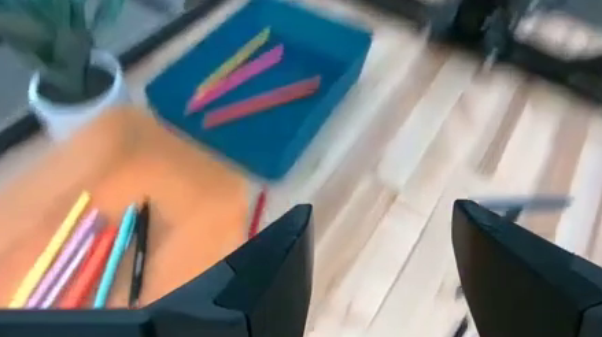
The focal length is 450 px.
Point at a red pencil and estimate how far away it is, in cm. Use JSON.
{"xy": [276, 97], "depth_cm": 59.4}
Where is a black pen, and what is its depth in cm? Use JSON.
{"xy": [141, 223], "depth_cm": 46.0}
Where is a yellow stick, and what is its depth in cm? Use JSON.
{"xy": [258, 41], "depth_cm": 65.6}
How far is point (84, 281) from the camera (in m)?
0.416
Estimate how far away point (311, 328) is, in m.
0.420
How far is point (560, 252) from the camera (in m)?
0.076
